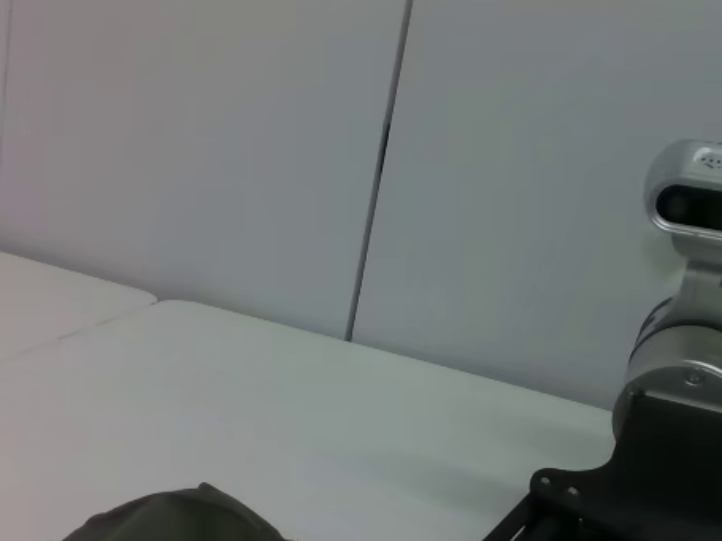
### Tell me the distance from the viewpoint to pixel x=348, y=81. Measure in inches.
34.4 in.

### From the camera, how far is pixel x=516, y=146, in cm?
84.2 cm.

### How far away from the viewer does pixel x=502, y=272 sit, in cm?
86.4 cm.

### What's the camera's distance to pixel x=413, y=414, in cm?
74.6 cm.

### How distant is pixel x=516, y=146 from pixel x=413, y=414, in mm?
257 mm.

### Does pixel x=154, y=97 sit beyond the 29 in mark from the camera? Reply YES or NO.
YES.

